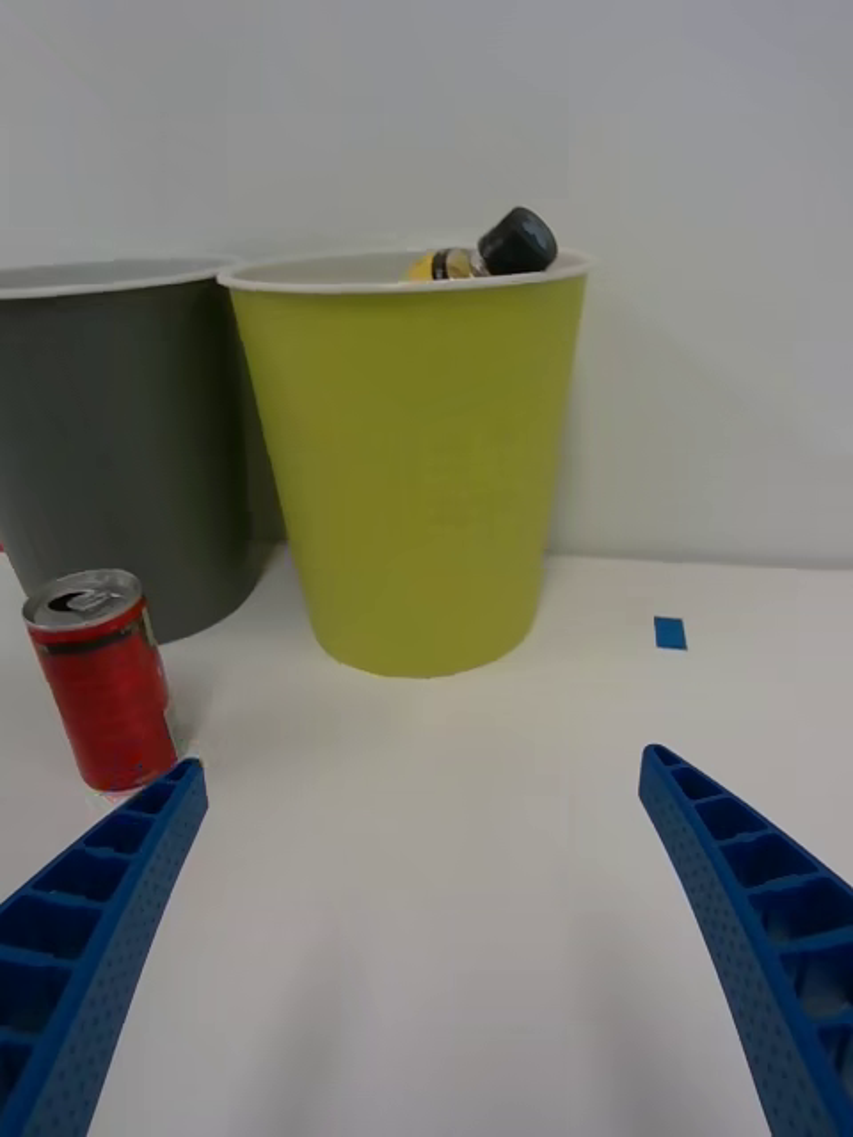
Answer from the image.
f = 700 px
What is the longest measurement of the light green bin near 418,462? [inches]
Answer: Approximately 11.0 in
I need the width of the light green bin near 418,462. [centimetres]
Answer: Approximately 16.7 cm
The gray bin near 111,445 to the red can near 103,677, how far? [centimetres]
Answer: Approximately 14.4 cm
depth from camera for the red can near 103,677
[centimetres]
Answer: Approximately 31.8 cm
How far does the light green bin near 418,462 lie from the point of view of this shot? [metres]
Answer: Approximately 0.352 m
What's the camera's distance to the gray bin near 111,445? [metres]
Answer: Approximately 0.392 m
